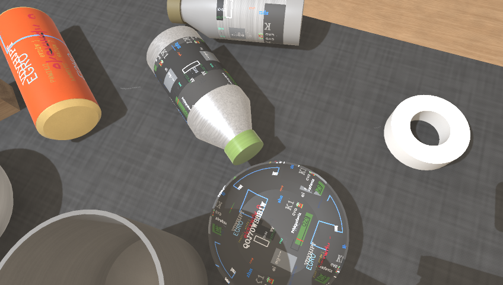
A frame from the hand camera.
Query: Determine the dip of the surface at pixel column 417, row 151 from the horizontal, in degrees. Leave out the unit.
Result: 0
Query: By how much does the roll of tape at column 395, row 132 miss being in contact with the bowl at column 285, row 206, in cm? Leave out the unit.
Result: 7
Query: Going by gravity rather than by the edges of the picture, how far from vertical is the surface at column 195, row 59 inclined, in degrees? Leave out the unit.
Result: 75
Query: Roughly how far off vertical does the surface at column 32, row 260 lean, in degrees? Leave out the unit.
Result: 1
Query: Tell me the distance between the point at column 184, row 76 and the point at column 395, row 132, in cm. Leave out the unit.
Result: 18
